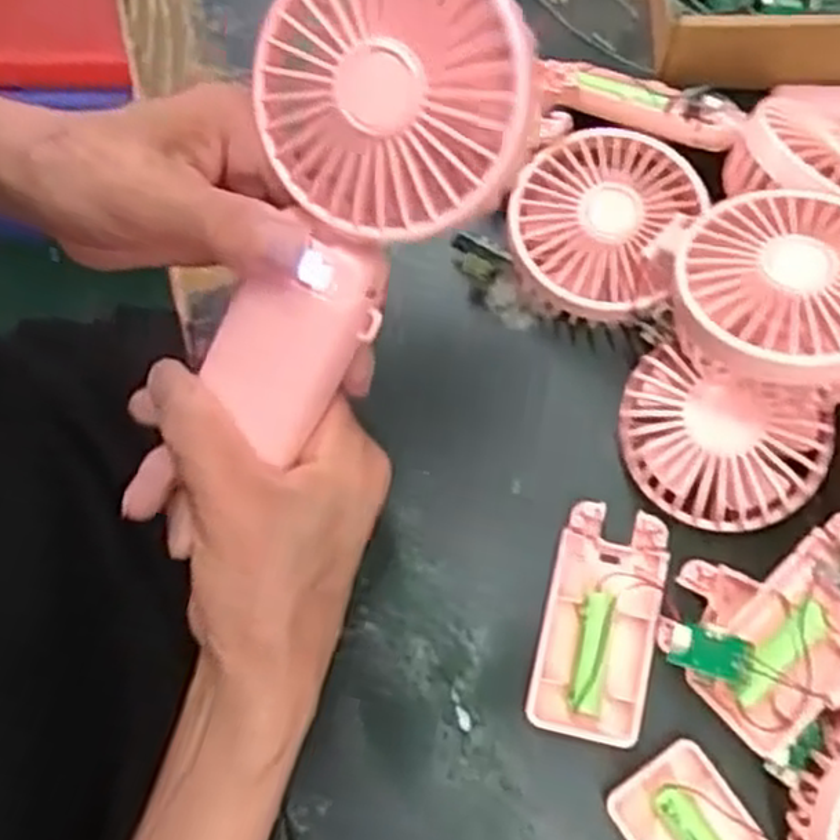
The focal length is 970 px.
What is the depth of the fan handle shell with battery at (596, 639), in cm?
41.2
